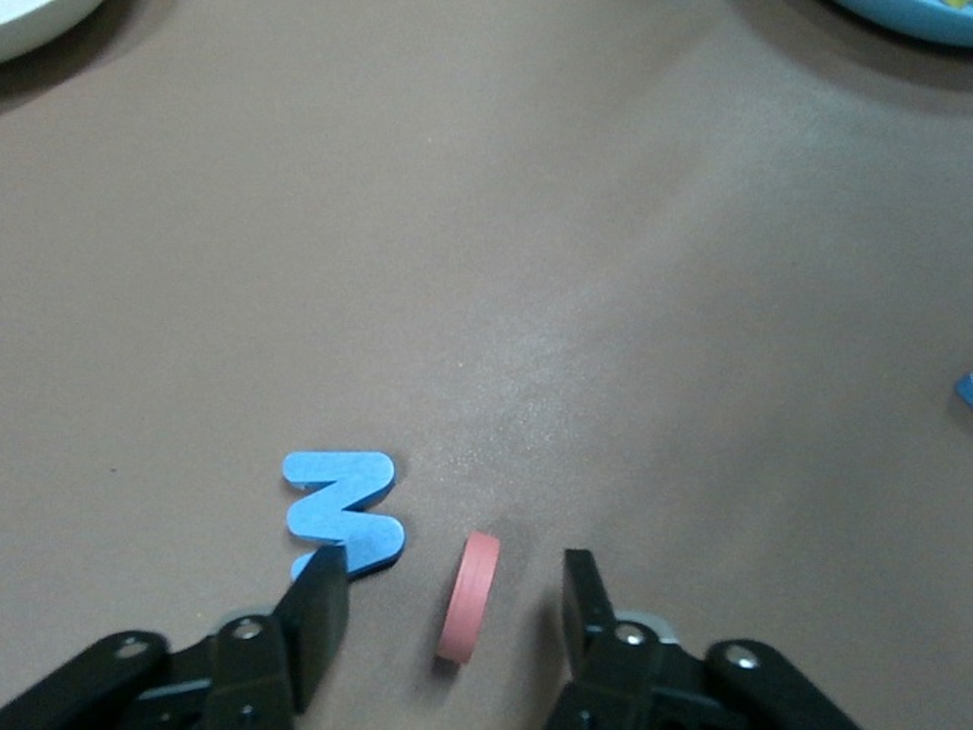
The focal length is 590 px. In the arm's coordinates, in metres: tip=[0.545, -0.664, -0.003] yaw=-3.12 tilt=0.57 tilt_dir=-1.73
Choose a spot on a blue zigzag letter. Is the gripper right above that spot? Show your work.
Blue zigzag letter: at (344, 514)
Spot straight below the gripper: (454, 594)
Offset right in the image ≈ -0.032 m
Offset up in the image ≈ 0.020 m
Image right, in the arm's axes = (cos(yaw), sin(yaw)) = (cos(-3.12), sin(-3.12)) = (-1.000, -0.022)
Image up, in the arm's axes = (-sin(yaw), cos(yaw)) = (0.022, -1.000)
Move = offset right * image right + offset up * image up = -0.032 * (-1.000, -0.022) + 0.020 * (0.022, -1.000) = (0.032, -0.019) m
Goal = tip + move = (0.545, -0.664) + (0.032, -0.019) = (0.577, -0.683) m
Distance to move = sqrt(0.032^2 + (-0.019)^2) = 0.037 m
Lined up (within 0.02 m)? 0.037 >= 0.02, so no
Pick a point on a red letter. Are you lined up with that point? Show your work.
Red letter: at (469, 596)
Spot straight below the gripper: (454, 594)
Offset right in the image ≈ 0.002 m
Offset up in the image ≈ -0.005 m
Image right, in the arm's axes = (cos(yaw), sin(yaw)) = (cos(-3.12), sin(-3.12)) = (-1.000, -0.022)
Image up, in the arm's axes = (-sin(yaw), cos(yaw)) = (0.022, -1.000)
Move = offset right * image right + offset up * image up = 0.002 * (-1.000, -0.022) + (-0.005) * (0.022, -1.000) = (-0.002, 0.005) m
Goal = tip + move = (0.545, -0.664) + (-0.002, 0.005) = (0.543, -0.659) m
Distance to move = sqrt((-0.002)^2 + 0.005^2) = 0.005 m
Lined up (within 0.02 m)? 0.005 < 0.02, so yes
